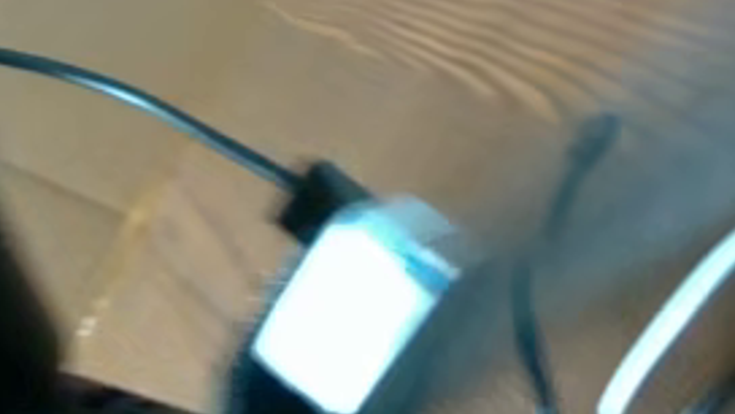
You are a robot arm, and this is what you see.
how much farther is the point at (63, 23) compared to the point at (574, 217)
No need to be exact. Answer: About 410 mm.
Estimate the camera's range to the point at (717, 74). No need to be exact. Answer: About 416 mm.
How far does the camera sit from the point at (585, 239)? No need to be exact. Answer: About 438 mm.
